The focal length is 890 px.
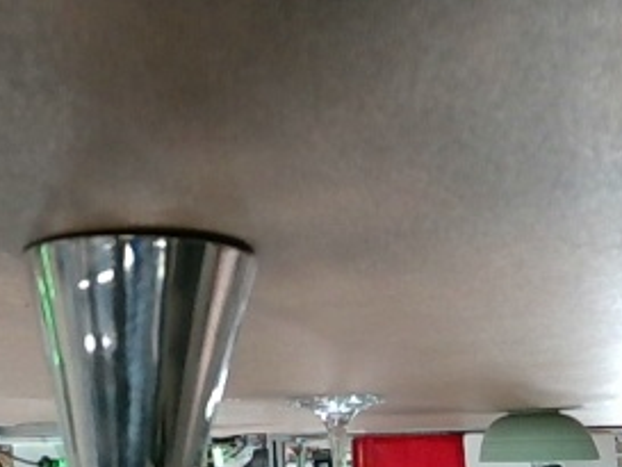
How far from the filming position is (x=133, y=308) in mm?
135

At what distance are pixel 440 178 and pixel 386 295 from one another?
3.35 inches

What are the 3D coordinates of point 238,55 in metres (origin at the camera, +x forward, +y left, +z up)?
(0.077, 0.007, 0.016)

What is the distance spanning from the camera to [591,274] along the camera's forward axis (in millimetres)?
190

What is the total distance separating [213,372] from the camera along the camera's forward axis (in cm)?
14.6

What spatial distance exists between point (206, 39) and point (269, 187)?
1.72 inches

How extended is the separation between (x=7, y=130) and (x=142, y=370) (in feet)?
0.186

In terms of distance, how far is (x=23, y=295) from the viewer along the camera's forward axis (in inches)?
7.03

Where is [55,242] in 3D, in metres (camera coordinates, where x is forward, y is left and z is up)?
(0.133, 0.040, -0.001)

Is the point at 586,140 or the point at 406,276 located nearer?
the point at 586,140

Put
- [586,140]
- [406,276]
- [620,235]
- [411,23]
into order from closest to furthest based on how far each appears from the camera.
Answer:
[411,23] < [586,140] < [620,235] < [406,276]

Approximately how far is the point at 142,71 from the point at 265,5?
1.6cm

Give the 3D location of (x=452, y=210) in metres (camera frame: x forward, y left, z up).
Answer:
(0.134, -0.020, 0.003)

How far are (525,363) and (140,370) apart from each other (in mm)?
272

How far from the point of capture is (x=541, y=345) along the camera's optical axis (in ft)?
1.050

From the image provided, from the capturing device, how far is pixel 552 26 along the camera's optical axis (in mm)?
77

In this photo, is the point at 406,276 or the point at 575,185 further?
the point at 406,276

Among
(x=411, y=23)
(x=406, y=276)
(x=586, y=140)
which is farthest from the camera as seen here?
(x=406, y=276)

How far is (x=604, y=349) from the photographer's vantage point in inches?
13.24

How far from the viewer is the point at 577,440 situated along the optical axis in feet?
3.409

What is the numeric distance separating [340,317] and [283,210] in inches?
4.22

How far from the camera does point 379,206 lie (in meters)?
0.129

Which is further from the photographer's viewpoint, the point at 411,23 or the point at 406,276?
the point at 406,276
